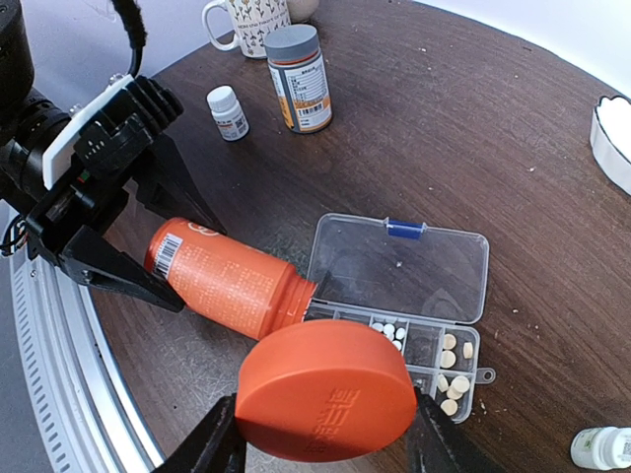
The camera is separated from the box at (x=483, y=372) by 198 mm.
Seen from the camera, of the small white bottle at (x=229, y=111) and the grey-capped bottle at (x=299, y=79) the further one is the small white bottle.
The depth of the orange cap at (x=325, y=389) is 73 mm.
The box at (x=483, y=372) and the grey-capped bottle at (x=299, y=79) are 289 mm apart.
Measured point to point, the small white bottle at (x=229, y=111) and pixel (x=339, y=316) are 241 mm apart.
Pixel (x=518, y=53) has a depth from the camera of 396 mm.
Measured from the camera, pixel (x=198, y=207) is 205 mm away.
